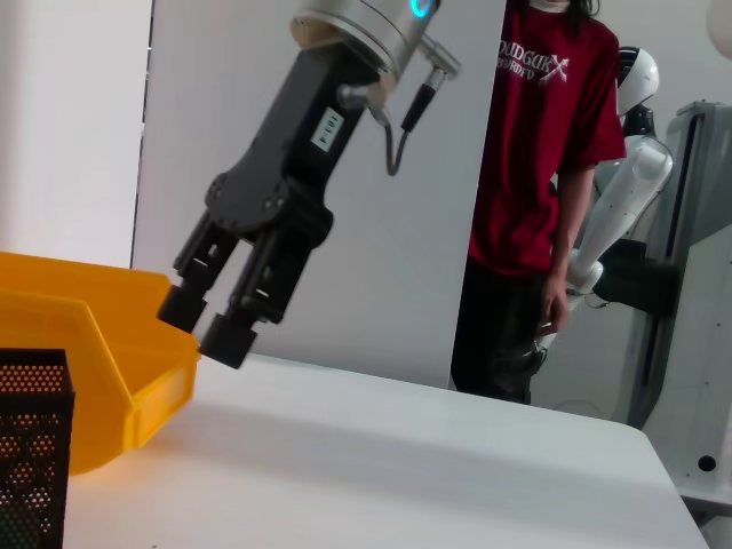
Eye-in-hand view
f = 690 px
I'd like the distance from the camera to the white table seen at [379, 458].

About 54.2 centimeters from the camera.

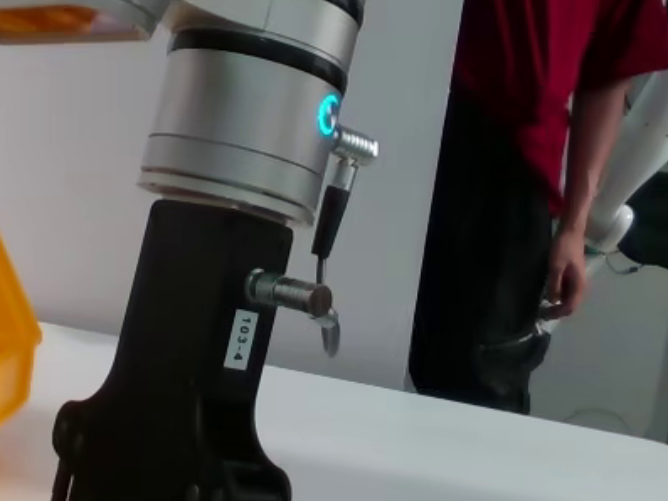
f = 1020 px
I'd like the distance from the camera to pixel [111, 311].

About 81.7 centimeters from the camera.

